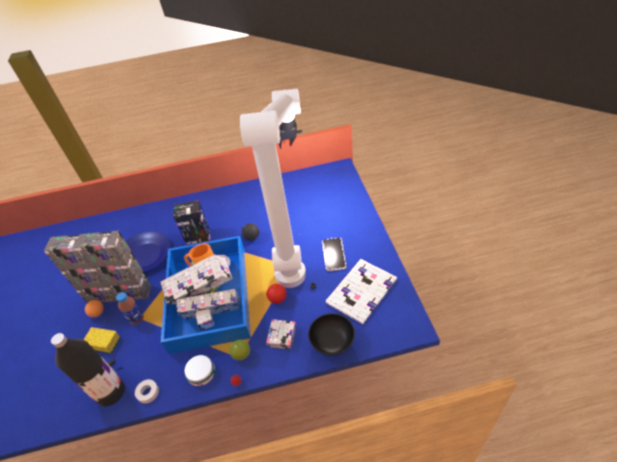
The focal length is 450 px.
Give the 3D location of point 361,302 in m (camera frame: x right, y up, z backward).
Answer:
(0.170, -0.232, -1.447)

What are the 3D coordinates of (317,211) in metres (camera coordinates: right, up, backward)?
(0.036, 0.078, -1.770)

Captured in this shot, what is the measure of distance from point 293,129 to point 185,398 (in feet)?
3.212

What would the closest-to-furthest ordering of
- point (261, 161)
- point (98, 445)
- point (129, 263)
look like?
point (261, 161), point (129, 263), point (98, 445)

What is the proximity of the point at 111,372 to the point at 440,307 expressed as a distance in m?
1.782

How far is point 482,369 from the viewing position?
7.320 feet

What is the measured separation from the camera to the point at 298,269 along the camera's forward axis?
153.2 cm

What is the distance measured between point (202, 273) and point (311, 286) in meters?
0.361

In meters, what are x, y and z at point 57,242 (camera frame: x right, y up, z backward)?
(-0.773, -0.034, -1.381)

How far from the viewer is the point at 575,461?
75.35 inches

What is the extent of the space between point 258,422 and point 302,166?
1.243m

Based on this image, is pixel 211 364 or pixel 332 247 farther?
pixel 332 247

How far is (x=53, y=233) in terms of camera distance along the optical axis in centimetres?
183.7

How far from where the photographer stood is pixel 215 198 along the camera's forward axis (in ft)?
6.179

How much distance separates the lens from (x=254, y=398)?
224.4 centimetres

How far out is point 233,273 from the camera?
1.591 m

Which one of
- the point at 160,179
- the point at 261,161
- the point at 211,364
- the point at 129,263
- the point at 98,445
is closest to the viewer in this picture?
the point at 261,161

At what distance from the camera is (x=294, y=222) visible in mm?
1739

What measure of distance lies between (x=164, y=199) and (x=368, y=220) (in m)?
0.874

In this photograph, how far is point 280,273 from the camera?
1.528 m

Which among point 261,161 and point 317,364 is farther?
point 317,364

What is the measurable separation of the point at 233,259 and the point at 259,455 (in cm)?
83.7
